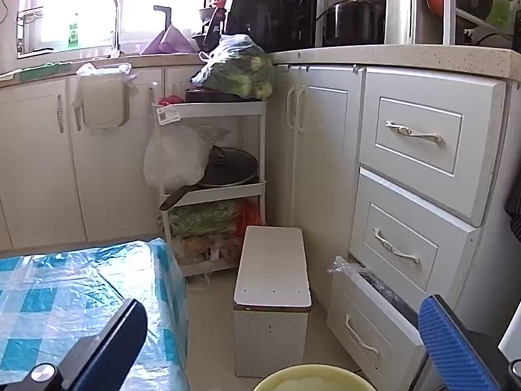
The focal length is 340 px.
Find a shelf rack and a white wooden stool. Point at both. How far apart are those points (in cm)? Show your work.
Shelf rack: pixel (212, 109), depth ≈ 95.1 cm
White wooden stool: pixel (272, 294), depth ≈ 71.9 cm
Offset in the image plane ≈ 51.7 cm
Depth offset = 95.1 - 71.9 = 23.2 cm
Straight-line distance = √(offset in the image plane² + depth offset²) = √(51.7² + 23.2²) = 56.7 cm
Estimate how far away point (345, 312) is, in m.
0.769
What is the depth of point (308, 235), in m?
1.015
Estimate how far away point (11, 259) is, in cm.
44.8
